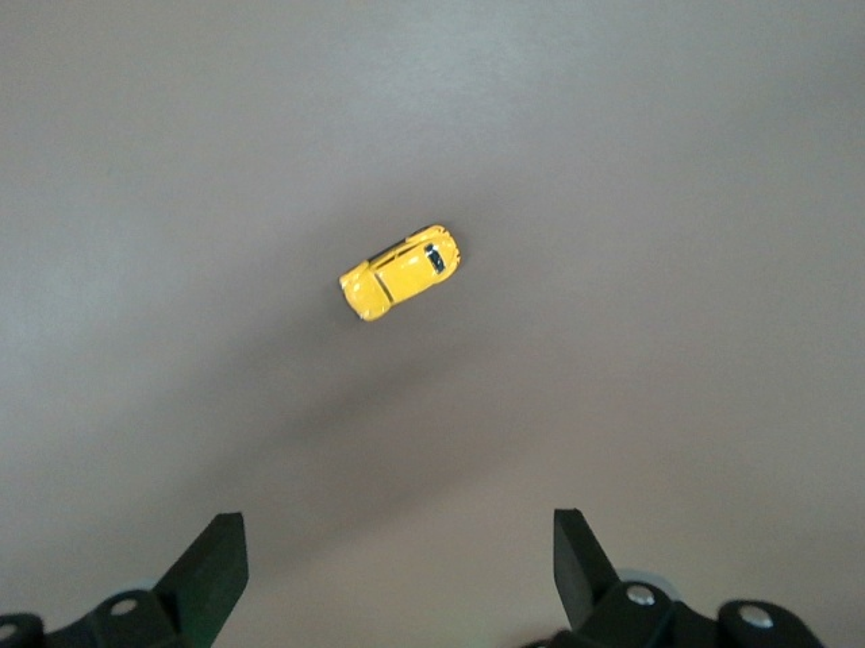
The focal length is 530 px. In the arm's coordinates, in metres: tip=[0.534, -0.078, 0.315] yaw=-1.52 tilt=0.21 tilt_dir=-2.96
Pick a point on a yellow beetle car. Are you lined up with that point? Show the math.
Yellow beetle car: pixel (419, 262)
Where the gripper would land: (409, 286)
Error right in the picture ≈ 0.009 m
Error up in the picture ≈ 0.021 m
Picture right, in the arm's axes = (cos(yaw), sin(yaw)) = (cos(-1.52), sin(-1.52)) = (0.051, -0.999)
Picture up, in the arm's axes = (-sin(yaw), cos(yaw)) = (0.999, 0.051)
Move = error right × picture right + error up × picture up = 0.009 × (0.051, -0.999) + 0.021 × (0.999, 0.051) = (0.021, -0.008) m
New position = tip + move = (0.534, -0.078) + (0.021, -0.008) = (0.555, -0.086) m
Length of the move = √(0.021² + (-0.008)²) = 0.022 m
Lined up (within 0.02 m)? 0.022 ≥ 0.02, so no
